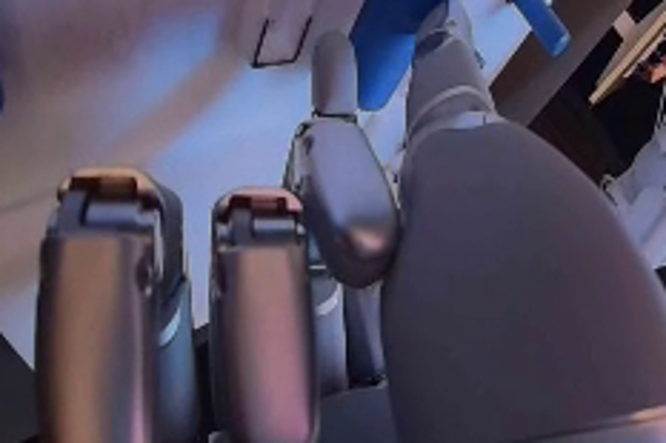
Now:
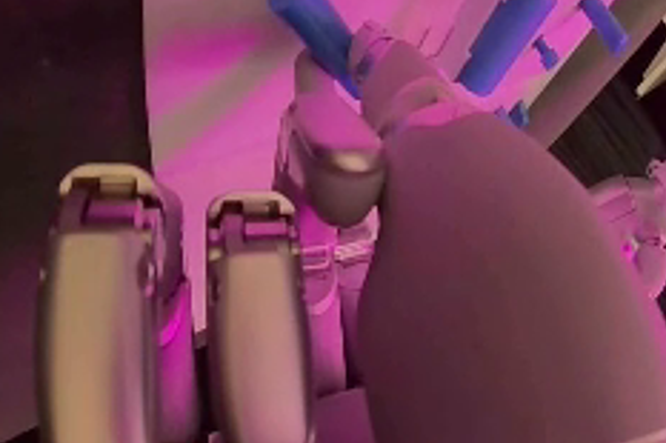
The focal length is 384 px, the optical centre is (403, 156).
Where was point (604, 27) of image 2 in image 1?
[543, 25]
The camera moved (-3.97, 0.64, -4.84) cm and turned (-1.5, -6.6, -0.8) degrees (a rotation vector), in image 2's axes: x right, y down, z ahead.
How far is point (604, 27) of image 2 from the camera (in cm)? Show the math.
Same point in image 1: (543, 25)
Lens distortion: too large to triangulate
Depth ≈ 25.4 cm
